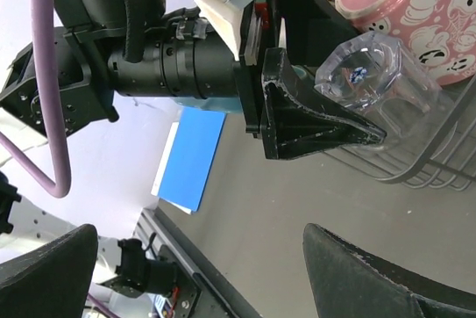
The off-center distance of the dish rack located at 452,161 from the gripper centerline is 221 mm right.
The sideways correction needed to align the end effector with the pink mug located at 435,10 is 156 mm right.
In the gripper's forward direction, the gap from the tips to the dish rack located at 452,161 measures 128 mm.
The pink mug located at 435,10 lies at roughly 228 mm from the camera.
